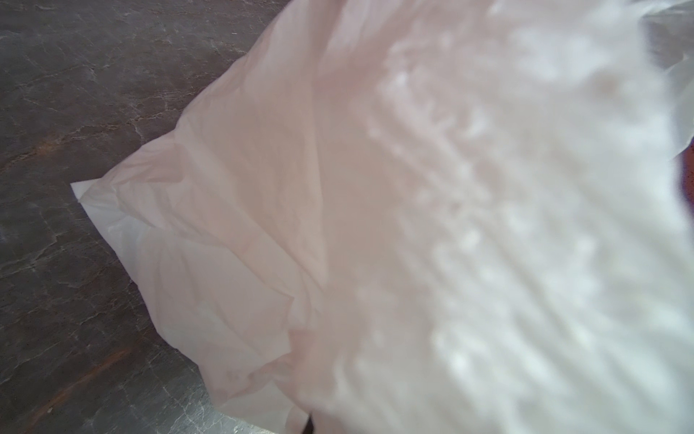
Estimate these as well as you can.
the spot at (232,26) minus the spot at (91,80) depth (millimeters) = 97
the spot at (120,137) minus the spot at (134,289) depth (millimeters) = 30
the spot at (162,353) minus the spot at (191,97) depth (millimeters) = -77
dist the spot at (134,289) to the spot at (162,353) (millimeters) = 53
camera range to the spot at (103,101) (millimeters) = 230
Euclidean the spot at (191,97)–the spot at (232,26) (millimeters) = 131
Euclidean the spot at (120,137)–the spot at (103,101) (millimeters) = 38
